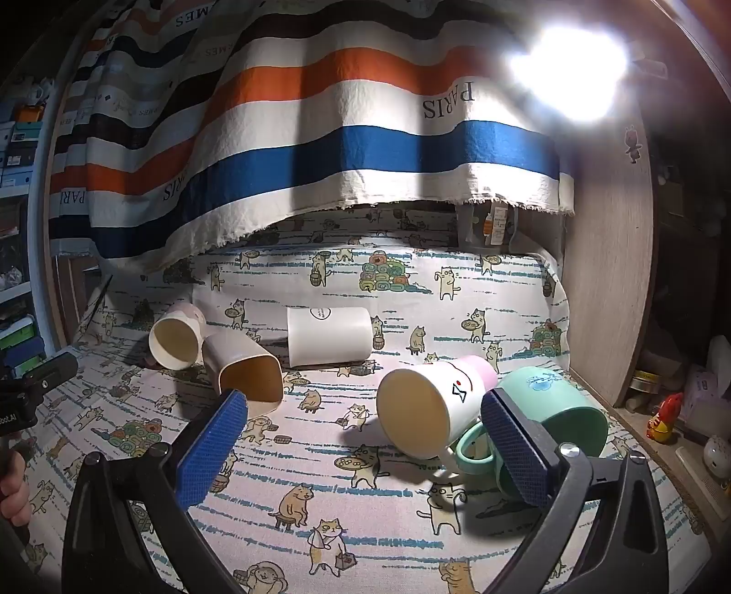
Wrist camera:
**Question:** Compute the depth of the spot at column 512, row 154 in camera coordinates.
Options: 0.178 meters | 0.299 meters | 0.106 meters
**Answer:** 0.299 meters

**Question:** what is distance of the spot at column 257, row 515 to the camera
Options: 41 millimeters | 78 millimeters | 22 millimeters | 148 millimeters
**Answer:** 148 millimeters

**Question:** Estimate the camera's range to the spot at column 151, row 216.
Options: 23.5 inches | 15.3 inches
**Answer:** 15.3 inches

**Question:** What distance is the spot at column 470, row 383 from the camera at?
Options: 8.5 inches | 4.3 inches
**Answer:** 8.5 inches

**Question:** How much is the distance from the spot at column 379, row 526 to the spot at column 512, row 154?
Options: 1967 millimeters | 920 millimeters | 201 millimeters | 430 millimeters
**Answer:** 430 millimeters

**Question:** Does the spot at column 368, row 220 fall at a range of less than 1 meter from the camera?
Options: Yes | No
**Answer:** Yes

